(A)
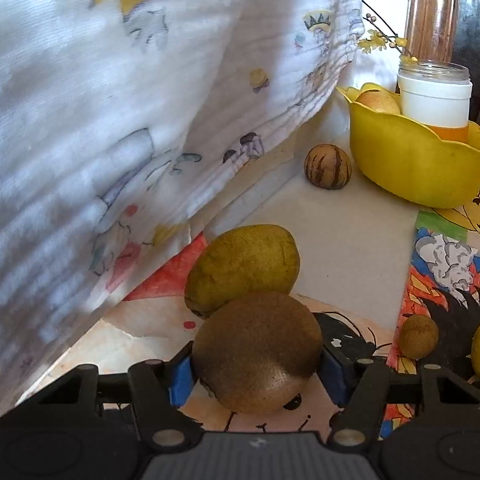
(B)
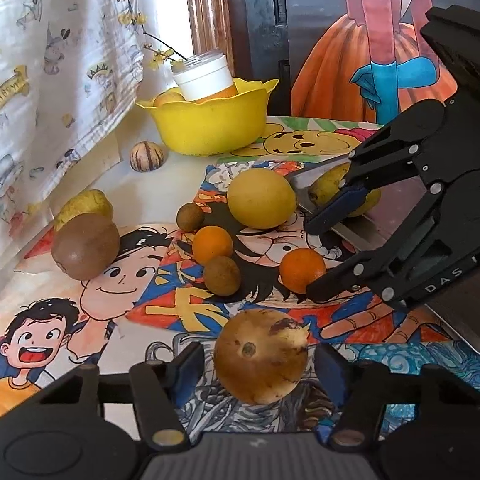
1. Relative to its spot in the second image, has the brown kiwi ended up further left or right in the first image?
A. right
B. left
A
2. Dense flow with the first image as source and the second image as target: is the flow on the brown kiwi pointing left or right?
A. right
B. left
B
